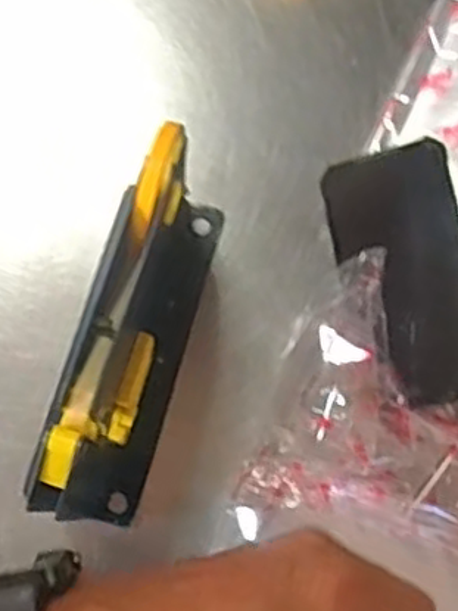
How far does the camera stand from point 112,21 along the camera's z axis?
0.621 m

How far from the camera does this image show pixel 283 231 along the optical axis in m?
0.589

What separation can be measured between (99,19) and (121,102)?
0.065 m

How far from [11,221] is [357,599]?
1.215 feet

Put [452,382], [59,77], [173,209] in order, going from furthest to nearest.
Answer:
1. [59,77]
2. [452,382]
3. [173,209]

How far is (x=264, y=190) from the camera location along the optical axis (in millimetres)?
595

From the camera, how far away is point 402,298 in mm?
540

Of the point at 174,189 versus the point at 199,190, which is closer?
the point at 174,189

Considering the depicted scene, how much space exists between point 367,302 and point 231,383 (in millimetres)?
108

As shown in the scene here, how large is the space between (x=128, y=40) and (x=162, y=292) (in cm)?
18.5

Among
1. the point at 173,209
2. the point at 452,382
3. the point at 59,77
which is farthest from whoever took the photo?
the point at 59,77

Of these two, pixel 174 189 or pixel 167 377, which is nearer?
pixel 174 189

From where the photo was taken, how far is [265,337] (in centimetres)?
57.0

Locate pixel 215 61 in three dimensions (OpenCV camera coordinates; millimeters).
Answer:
(-10, -170, 616)

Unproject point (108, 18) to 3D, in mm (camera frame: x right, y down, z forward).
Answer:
(-86, -203, 621)

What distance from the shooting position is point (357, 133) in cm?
60.5

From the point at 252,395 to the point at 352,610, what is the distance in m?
0.262

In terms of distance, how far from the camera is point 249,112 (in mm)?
608

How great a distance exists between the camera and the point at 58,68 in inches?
24.02

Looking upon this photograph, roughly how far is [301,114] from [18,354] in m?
0.251

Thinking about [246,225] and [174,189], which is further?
[246,225]

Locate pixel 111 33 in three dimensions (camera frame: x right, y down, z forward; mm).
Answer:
(-83, -192, 619)

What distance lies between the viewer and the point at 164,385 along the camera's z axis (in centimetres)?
56.1
